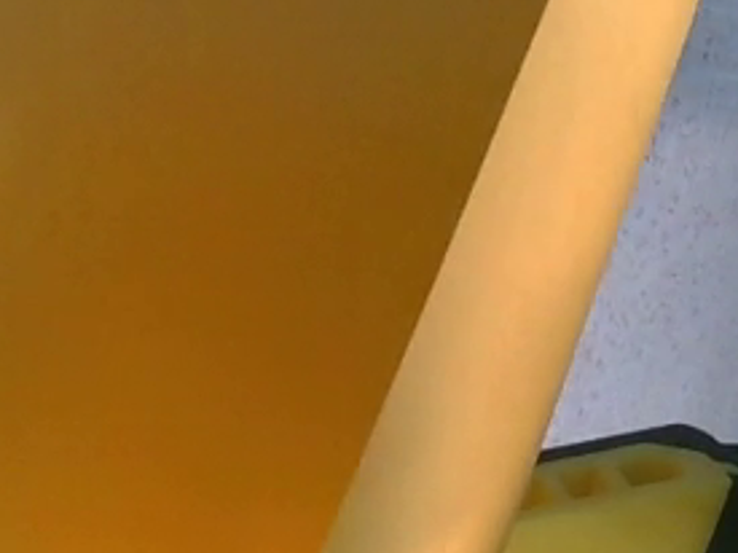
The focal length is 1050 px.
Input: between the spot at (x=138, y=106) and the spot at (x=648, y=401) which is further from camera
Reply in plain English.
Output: The spot at (x=648, y=401) lies farther out.
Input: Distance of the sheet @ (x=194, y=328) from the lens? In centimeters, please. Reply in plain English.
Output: Estimated at 15 cm.
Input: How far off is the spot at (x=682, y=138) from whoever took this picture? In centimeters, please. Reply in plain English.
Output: Depth: 36 cm.
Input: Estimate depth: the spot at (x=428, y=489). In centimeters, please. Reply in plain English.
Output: The camera is 12 cm from the spot at (x=428, y=489).
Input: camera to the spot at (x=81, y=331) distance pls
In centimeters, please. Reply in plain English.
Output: Around 13 cm.
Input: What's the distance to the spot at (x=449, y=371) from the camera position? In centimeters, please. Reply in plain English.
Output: Around 12 cm.
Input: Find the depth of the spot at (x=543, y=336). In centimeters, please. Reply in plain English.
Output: The camera is 13 cm from the spot at (x=543, y=336).
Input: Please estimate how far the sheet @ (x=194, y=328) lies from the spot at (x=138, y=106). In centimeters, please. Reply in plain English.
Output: ~3 cm
